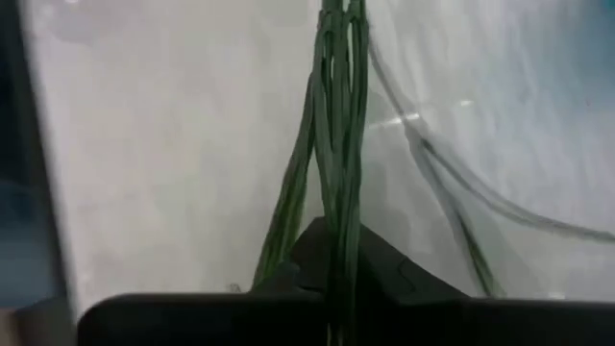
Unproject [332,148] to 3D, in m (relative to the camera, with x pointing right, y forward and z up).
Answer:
(0.008, 0.114, 0.010)

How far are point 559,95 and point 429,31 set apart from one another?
5.4cm

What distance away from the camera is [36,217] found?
5.66 inches

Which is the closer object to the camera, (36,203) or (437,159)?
(437,159)

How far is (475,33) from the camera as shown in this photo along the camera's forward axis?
12.1 cm

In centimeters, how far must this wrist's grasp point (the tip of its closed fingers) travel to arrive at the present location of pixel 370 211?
1.8

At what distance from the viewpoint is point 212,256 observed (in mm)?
128

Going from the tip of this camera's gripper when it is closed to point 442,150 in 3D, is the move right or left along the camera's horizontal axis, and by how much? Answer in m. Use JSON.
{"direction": "right", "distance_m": 0.041}

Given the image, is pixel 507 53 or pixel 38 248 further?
pixel 38 248

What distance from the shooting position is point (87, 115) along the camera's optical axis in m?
0.141

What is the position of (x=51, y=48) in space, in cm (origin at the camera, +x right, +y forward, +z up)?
(-12.2, 14.6, 6.0)

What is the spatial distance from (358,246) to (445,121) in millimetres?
69

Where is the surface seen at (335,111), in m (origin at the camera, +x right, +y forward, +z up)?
(0.010, 0.116, 0.023)

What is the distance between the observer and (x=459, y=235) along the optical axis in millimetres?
117

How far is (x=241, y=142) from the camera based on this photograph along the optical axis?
13.0 cm

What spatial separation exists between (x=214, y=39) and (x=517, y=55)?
12.3 centimetres

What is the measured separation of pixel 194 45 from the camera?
0.136 meters

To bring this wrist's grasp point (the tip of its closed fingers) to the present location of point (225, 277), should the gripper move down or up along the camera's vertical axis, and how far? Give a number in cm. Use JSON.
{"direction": "down", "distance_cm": 2.4}

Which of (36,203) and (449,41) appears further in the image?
(36,203)

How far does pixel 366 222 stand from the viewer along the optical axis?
0.398 ft

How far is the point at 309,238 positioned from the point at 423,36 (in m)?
0.094

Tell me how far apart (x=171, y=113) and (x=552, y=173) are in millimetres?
154

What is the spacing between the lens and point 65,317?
0.446 feet

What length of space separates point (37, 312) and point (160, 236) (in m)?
0.072

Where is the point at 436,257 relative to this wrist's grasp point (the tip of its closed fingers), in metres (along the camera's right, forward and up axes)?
(0.038, 0.008, -0.013)
